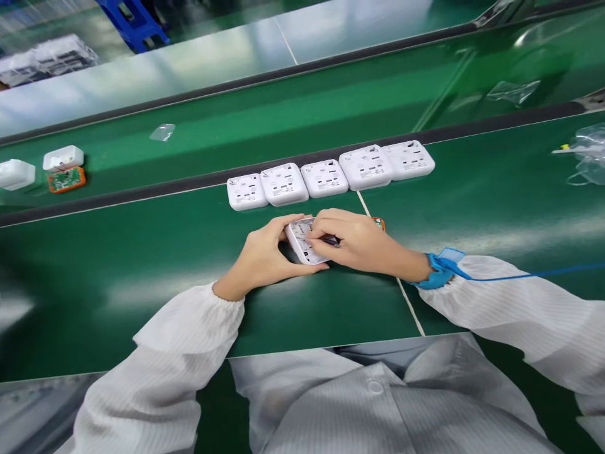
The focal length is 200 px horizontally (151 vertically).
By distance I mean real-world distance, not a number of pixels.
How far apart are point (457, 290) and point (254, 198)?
29.2cm

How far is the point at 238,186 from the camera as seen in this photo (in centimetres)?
32.6

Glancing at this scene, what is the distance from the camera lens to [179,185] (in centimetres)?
35.6

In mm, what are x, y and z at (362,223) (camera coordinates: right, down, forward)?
(63, -5, 216)

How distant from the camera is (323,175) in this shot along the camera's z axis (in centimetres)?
31.9

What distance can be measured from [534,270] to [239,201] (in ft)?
1.409

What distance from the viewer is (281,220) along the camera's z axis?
0.807ft

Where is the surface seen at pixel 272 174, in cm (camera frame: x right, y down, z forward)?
(-4.8, -11.0, 31.4)

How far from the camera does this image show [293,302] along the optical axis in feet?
0.897

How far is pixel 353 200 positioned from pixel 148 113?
56.5 cm

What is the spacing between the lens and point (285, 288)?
28.1 cm

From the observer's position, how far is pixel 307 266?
0.249m

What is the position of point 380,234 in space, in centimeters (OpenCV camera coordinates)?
(8.4, 1.0, 22.3)

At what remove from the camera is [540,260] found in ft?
0.947

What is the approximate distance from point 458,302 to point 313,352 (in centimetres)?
25.9

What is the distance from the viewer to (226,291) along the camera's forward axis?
0.755 feet
